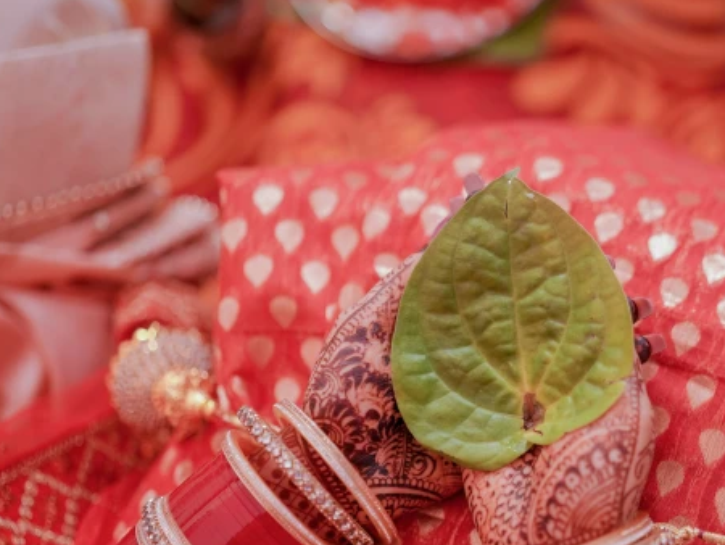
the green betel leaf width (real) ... 83 mm
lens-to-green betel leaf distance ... 455 mm
